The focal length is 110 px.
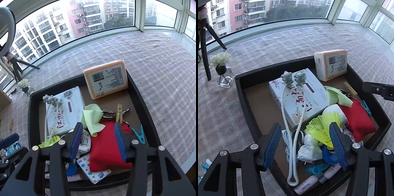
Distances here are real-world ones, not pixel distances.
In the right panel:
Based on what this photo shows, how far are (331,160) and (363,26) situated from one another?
4.841ft

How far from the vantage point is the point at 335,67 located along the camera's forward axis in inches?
12.15

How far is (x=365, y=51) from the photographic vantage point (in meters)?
0.56

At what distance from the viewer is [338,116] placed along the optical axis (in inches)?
7.19

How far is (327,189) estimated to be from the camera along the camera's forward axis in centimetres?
15.1

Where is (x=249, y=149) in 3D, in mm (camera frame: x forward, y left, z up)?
(73, 36, -39)

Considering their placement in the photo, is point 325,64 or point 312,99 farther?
point 325,64

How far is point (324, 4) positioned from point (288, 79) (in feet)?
2.21

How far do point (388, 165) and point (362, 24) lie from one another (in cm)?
149.4

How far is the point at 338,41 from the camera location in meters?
0.52

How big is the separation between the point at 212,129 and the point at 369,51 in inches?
35.09

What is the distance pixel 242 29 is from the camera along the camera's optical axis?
389 mm

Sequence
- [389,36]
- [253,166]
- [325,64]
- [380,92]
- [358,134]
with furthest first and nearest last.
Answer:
[389,36]
[325,64]
[358,134]
[380,92]
[253,166]

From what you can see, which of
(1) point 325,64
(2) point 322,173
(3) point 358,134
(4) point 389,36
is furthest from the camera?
(4) point 389,36

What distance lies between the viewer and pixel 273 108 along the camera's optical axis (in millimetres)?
266

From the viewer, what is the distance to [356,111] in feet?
0.83

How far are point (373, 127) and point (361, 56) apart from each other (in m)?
0.43

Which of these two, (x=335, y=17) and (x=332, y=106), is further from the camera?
(x=335, y=17)

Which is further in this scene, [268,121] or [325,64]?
[325,64]

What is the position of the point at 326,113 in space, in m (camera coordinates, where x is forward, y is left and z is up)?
(0.194, -0.055, -0.029)

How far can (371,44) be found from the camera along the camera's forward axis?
2.245 ft

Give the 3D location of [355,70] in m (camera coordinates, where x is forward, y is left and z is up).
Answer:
(0.415, -0.253, 0.117)

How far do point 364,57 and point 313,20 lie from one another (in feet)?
1.30
